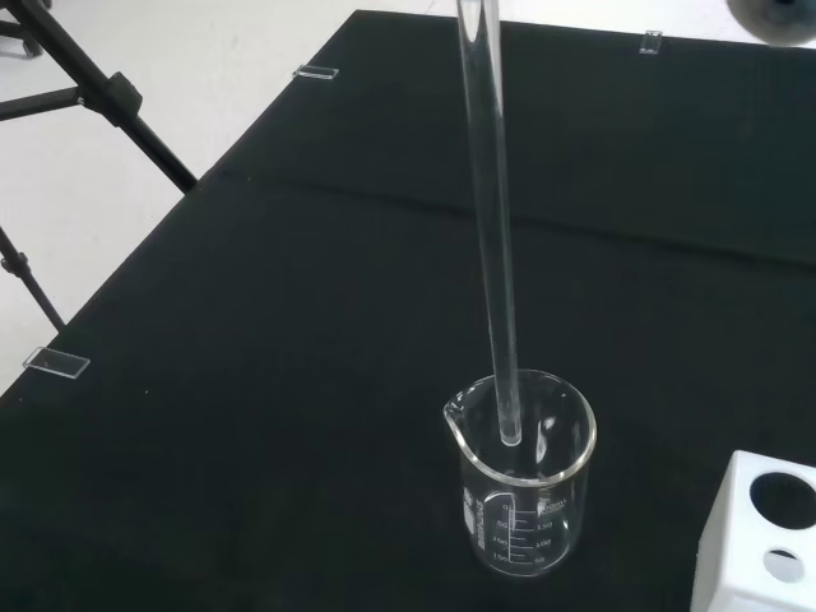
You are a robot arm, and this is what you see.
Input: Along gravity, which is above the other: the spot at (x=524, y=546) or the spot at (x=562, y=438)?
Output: Of the spot at (x=524, y=546) and the spot at (x=562, y=438), the spot at (x=562, y=438) is higher.
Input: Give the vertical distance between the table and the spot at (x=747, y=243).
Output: Relative to the table, the height of the spot at (x=747, y=243) is 0.000 m.
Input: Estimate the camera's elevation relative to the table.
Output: The camera is 0.404 m above the table.
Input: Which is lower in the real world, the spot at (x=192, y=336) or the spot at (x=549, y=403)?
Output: Of the spot at (x=192, y=336) and the spot at (x=549, y=403), the spot at (x=192, y=336) is lower.
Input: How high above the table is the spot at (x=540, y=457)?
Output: The spot at (x=540, y=457) is 0.044 m above the table.
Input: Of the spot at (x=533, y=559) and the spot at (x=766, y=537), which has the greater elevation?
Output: The one that's higher is the spot at (x=766, y=537).
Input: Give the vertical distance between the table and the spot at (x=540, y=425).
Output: Relative to the table, the height of the spot at (x=540, y=425) is 0.067 m.
